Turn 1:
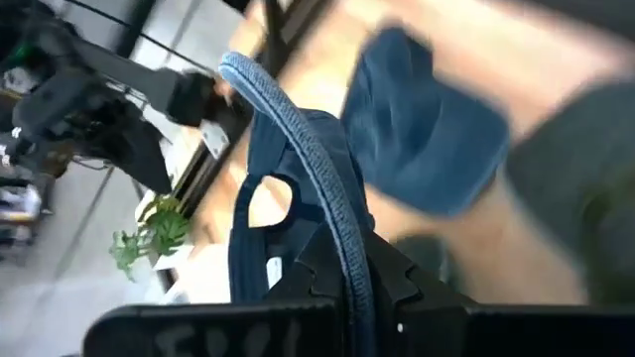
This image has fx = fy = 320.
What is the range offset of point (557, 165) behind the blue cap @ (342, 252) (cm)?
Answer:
23.4 centimetres.
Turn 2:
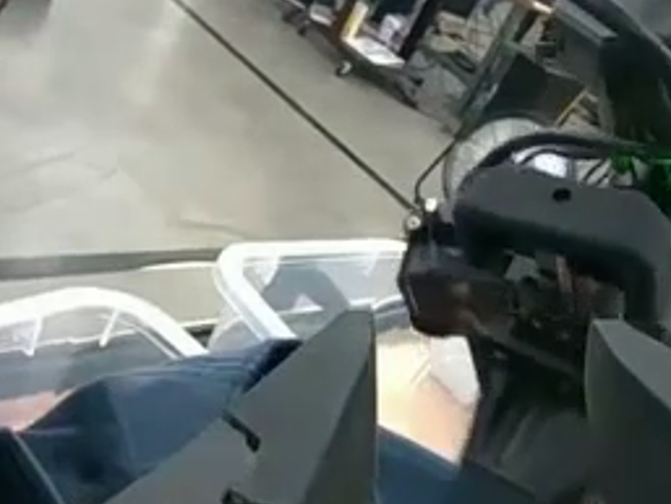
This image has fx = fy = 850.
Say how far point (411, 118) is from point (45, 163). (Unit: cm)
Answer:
235.3 centimetres.
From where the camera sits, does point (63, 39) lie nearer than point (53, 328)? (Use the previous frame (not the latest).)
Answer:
Yes.
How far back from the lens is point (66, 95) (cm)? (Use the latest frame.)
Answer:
292.3 centimetres.
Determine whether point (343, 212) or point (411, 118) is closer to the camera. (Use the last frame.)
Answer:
Point (343, 212).
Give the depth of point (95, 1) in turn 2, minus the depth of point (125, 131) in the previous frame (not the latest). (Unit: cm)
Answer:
346.9 centimetres.
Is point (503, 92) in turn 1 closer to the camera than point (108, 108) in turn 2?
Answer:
Yes.
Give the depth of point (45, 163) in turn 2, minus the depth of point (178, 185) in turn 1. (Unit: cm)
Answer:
183.7 centimetres.
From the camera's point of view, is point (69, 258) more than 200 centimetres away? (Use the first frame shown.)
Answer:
Yes.
